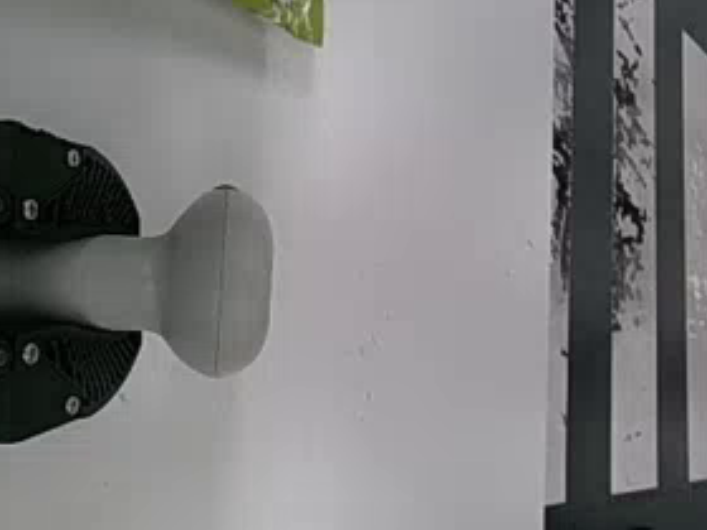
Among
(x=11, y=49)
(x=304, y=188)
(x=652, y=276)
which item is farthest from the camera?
(x=652, y=276)

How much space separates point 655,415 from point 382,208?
248.0 cm

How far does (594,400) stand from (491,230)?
1868 millimetres

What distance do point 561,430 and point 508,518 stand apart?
162.0 centimetres

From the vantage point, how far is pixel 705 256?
115.92 inches

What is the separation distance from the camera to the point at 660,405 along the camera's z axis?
2461 millimetres

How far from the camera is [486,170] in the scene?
47.6 cm

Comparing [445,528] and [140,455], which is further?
[445,528]

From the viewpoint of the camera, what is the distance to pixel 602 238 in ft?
7.321

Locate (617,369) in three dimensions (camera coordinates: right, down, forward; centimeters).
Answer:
(103.2, 41.4, 222.5)

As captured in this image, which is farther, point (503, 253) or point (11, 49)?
point (503, 253)

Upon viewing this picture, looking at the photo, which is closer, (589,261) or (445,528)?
(445,528)

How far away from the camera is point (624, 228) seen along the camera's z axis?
2.370 meters

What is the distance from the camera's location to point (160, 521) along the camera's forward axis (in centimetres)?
27.1

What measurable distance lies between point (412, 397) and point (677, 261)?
108.49 inches

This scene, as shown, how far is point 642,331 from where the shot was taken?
7.868 ft

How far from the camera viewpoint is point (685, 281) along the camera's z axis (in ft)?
9.034

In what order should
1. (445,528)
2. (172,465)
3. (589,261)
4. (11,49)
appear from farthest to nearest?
(589,261) → (445,528) → (172,465) → (11,49)

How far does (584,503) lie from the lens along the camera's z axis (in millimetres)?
1987

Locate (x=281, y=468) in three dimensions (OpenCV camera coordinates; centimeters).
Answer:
(-4.3, 12.1, 32.1)

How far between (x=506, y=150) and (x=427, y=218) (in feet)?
0.420

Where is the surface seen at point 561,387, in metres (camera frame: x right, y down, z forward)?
(0.717, 0.426, 1.946)

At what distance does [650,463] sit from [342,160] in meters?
2.507
